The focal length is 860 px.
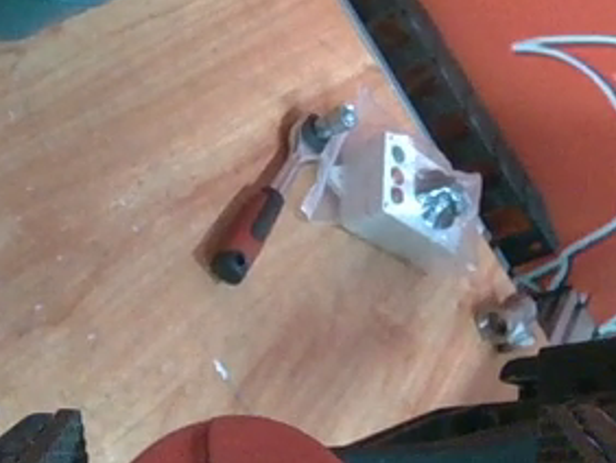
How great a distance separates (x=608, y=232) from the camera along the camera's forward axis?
0.720m

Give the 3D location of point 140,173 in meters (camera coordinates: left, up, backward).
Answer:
(0.085, 0.030, -0.436)

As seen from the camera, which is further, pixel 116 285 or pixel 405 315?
pixel 405 315

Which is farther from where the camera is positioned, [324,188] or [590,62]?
[590,62]

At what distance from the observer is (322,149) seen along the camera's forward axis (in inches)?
20.98

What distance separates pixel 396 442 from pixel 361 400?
0.336 m

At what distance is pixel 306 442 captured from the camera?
0.303ft

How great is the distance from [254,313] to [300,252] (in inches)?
2.30

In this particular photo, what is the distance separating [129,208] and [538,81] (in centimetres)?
39.9

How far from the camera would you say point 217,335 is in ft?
1.435

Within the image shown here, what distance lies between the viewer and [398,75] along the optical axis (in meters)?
0.696

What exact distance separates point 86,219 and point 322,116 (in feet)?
0.617

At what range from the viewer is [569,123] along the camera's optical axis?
693 mm

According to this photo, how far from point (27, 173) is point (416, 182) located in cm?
25.3

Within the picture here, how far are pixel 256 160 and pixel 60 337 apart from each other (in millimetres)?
177

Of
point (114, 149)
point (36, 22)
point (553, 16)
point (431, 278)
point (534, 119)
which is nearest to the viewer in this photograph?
point (36, 22)

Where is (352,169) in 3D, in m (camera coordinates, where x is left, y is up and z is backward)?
(-0.028, 0.040, -0.538)

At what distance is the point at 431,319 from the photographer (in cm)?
58.0

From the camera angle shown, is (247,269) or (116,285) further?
(247,269)

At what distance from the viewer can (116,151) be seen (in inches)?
16.82

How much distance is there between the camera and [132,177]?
429 millimetres

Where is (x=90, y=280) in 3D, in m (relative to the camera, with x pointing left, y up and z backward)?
(0.099, -0.022, -0.392)

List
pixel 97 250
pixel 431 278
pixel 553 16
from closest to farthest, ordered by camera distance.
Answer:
pixel 97 250, pixel 431 278, pixel 553 16
